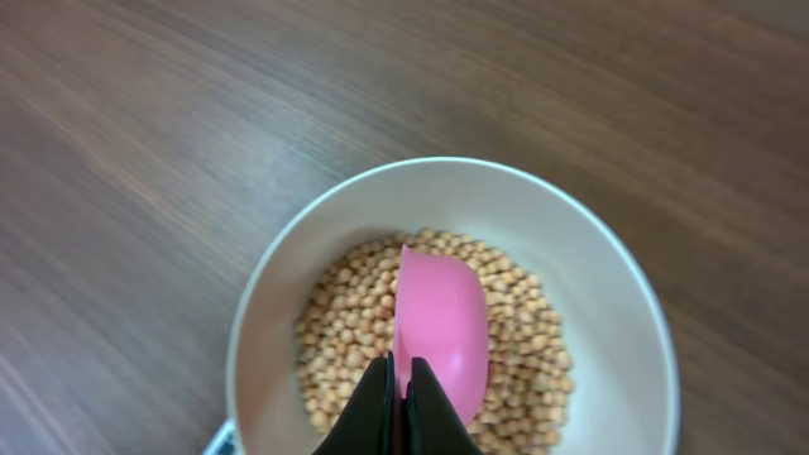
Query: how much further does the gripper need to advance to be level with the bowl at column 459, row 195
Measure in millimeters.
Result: It's 115 millimeters.
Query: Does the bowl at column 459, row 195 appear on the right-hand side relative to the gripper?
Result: yes
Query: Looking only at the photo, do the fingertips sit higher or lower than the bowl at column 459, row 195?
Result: In the photo, the fingertips appear lower than the bowl at column 459, row 195.
